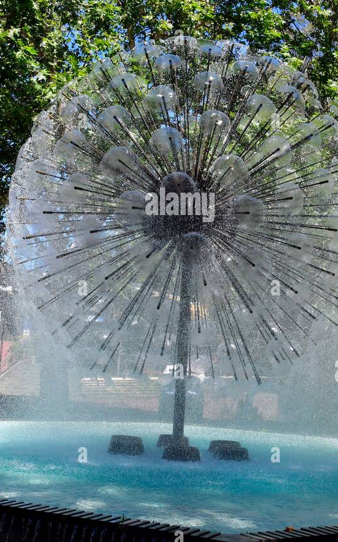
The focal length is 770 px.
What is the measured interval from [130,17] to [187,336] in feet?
40.7

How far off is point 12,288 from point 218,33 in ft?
31.8

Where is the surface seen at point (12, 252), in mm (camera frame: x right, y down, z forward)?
(-2500, -306, 12403)

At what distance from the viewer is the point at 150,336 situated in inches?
520

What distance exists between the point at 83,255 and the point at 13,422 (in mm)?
7395

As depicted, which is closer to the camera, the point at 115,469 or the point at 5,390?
the point at 115,469

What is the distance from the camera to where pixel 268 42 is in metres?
21.8

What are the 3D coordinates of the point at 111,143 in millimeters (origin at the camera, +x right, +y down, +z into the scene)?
(-853, -1893, 11422)

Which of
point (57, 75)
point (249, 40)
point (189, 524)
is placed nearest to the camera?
point (189, 524)

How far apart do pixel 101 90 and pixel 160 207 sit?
7.49ft

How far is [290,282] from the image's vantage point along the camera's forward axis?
11925 millimetres

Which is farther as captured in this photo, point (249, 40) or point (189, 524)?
point (249, 40)

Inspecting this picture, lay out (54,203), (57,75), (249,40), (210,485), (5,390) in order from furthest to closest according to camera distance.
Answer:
(5,390)
(249,40)
(57,75)
(54,203)
(210,485)

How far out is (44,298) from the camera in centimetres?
1227

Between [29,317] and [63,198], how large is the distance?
10.9 ft

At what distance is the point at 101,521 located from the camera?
6809 millimetres

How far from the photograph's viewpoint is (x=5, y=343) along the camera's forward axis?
47.3 metres

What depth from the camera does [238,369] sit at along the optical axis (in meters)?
20.9

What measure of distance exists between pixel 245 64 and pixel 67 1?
10244mm

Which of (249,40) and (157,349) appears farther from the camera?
(249,40)

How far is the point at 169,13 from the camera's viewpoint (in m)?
21.1

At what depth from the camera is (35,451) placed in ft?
41.8

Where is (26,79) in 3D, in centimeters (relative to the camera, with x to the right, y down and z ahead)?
(-363, -485, 1947)
